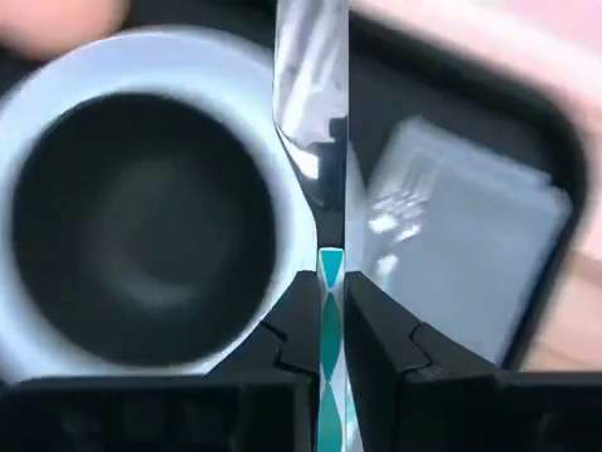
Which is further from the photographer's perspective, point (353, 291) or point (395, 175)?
point (395, 175)

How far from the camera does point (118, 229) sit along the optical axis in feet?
0.90

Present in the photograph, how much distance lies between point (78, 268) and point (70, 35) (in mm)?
150

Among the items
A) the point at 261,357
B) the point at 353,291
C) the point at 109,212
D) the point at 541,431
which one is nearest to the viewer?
the point at 541,431

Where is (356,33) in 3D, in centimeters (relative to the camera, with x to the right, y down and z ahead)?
(3.9, -13.5, 28.5)

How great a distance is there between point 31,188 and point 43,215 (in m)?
0.02

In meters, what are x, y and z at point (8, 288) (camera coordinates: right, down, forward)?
(-0.195, 0.041, 0.269)

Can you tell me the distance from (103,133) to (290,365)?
0.23m

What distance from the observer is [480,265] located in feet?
0.93

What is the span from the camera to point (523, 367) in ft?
0.92

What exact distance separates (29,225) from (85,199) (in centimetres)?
3.7

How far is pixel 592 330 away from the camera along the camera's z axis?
29.5 centimetres

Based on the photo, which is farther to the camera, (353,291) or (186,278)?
(186,278)

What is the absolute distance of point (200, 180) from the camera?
0.28 m

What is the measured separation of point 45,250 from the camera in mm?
237

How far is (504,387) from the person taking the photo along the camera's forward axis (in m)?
0.04

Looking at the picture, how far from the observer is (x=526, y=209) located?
28.4cm
